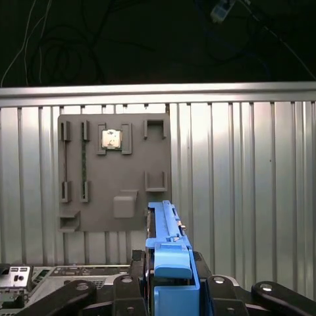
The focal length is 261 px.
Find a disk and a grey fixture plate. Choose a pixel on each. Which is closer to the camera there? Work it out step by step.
Disk: pixel (167, 244), depth ≈ 13.4 cm
Grey fixture plate: pixel (115, 171), depth ≈ 48.0 cm
Depths: 13.4 < 48.0
Answer: disk
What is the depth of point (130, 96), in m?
0.491
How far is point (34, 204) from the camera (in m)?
0.492
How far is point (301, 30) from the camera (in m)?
1.323
